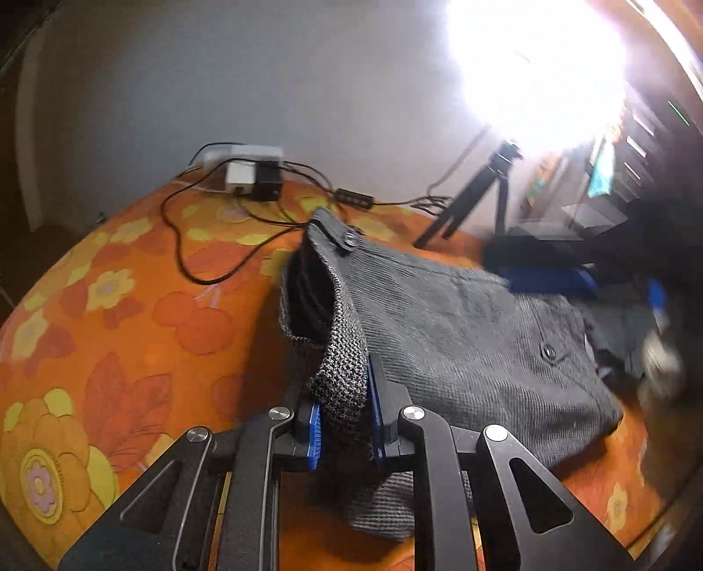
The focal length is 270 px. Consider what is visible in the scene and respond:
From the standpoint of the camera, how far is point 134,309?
19.9cm

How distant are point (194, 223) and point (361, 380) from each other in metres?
0.332

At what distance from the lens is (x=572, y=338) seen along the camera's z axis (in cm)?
26.2

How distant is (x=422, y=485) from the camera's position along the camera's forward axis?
0.053m

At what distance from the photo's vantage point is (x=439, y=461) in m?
0.058

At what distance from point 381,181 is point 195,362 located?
433mm

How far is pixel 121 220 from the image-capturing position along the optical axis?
29.6 cm

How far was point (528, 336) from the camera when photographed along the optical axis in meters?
0.255

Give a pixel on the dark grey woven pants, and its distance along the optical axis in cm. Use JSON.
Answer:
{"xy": [462, 326], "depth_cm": 25.6}

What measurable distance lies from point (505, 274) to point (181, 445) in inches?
5.41

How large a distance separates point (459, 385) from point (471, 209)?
0.301 meters

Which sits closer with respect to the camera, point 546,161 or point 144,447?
point 144,447

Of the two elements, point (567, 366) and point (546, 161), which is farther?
point (546, 161)

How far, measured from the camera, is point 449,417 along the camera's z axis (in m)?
0.174

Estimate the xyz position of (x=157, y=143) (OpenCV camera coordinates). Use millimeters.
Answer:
(-452, -352, 456)

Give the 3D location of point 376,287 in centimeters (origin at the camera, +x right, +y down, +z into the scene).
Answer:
(2.8, -0.4, 26.1)

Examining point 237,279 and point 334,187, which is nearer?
point 237,279

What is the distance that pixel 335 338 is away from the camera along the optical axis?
116 mm
